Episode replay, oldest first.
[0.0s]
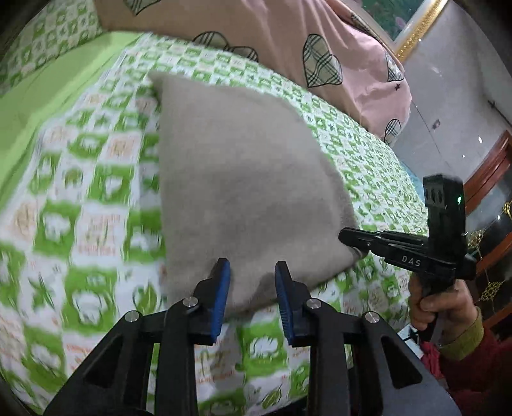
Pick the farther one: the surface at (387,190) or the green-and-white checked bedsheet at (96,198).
surface at (387,190)

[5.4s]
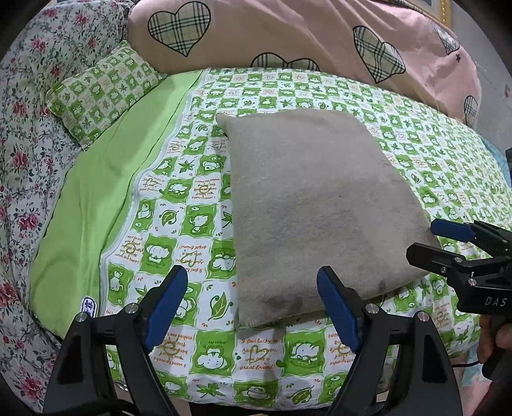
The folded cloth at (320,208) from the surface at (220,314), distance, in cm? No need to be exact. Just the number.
13

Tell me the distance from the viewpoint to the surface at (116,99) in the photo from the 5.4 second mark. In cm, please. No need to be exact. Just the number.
37

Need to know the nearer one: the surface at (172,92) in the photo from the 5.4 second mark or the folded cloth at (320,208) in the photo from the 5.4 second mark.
folded cloth at (320,208) in the photo from the 5.4 second mark

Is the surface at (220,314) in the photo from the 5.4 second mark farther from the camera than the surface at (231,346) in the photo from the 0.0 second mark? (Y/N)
Y

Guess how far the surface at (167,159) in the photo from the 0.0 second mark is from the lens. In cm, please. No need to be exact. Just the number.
13

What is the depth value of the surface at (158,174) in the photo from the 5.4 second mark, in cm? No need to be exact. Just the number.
27

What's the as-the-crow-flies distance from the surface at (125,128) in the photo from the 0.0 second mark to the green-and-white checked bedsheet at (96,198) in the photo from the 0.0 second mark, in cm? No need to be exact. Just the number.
10

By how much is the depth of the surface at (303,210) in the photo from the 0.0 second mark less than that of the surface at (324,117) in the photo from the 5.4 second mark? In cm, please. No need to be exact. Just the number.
10

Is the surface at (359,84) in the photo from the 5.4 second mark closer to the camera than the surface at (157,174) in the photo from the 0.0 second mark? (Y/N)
N

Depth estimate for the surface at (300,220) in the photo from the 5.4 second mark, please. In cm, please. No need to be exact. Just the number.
16

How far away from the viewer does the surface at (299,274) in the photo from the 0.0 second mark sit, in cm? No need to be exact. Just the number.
15

